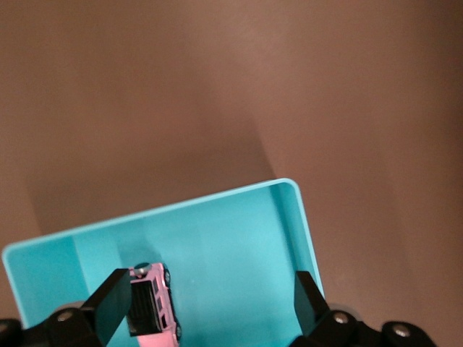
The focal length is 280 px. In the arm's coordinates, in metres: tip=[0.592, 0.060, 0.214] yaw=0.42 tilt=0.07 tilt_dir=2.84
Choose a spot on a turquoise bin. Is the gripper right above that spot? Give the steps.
Turquoise bin: at (239, 238)
Where the gripper would land: (232, 209)
Offset right in the image ≈ 0.008 m
Offset up in the image ≈ -0.038 m
Image right, in the arm's axes = (cos(yaw), sin(yaw)) = (cos(0.42), sin(0.42)) = (0.913, 0.408)
Image up, in the arm's axes = (-sin(yaw), cos(yaw)) = (-0.408, 0.913)
Move = offset right * image right + offset up * image up = 0.008 * (0.913, 0.408) + (-0.038) * (-0.408, 0.913) = (0.023, -0.031) m
Goal = tip + move = (0.592, 0.060) + (0.023, -0.031) = (0.615, 0.029) m
Distance to move = sqrt(0.023^2 + (-0.031)^2) = 0.039 m
Lined up (within 0.02 m)? 0.039 >= 0.02, so no
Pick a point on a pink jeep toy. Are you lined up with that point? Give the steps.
Pink jeep toy: at (153, 311)
Where the gripper would land: (232, 209)
Offset right in the image ≈ -0.088 m
Offset up in the image ≈ -0.106 m
Image right, in the arm's axes = (cos(yaw), sin(yaw)) = (cos(0.42), sin(0.42)) = (0.913, 0.408)
Image up, in the arm's axes = (-sin(yaw), cos(yaw)) = (-0.408, 0.913)
Move = offset right * image right + offset up * image up = -0.088 * (0.913, 0.408) + (-0.106) * (-0.408, 0.913) = (-0.037, -0.133) m
Goal = tip + move = (0.592, 0.060) + (-0.037, -0.133) = (0.555, -0.073) m
Distance to move = sqrt((-0.037)^2 + (-0.133)^2) = 0.138 m
Lined up (within 0.02 m)? 0.138 >= 0.02, so no
